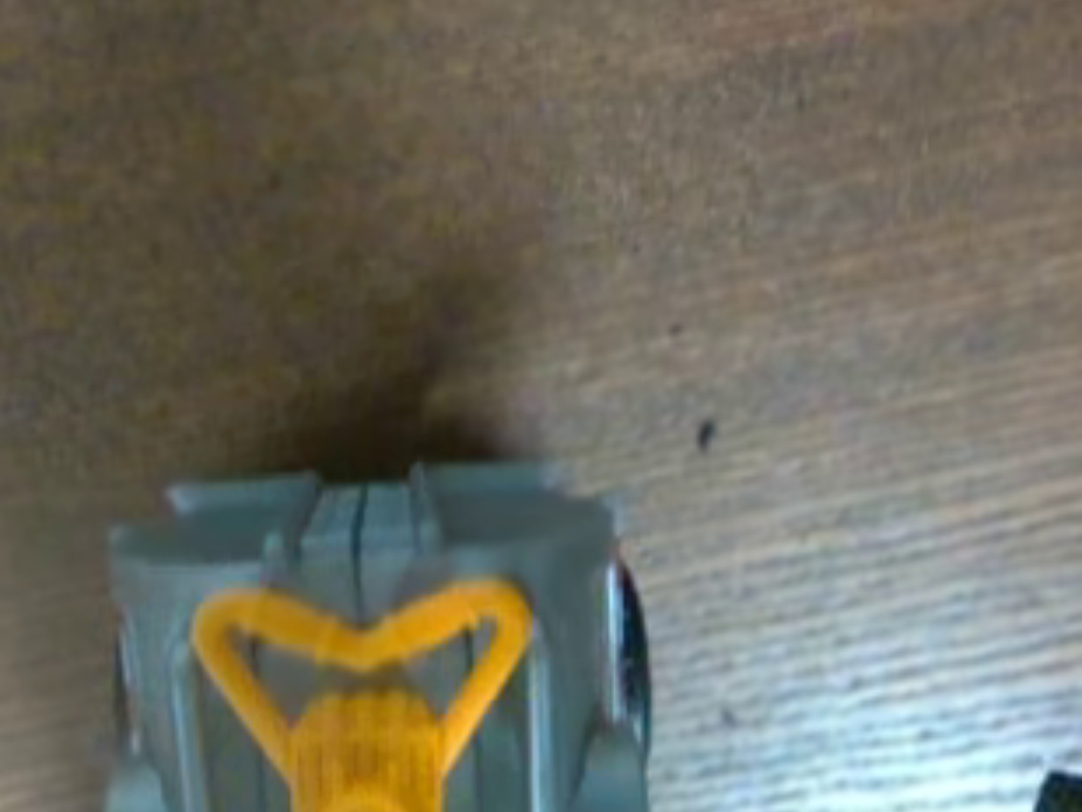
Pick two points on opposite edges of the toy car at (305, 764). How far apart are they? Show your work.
Actual span ~ 4.6 cm
Edges: (117, 764), (642, 764)
Span in the image = 642 - 117 = 525 px
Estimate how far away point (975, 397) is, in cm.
15.8
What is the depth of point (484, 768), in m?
0.089
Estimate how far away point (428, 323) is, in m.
0.156
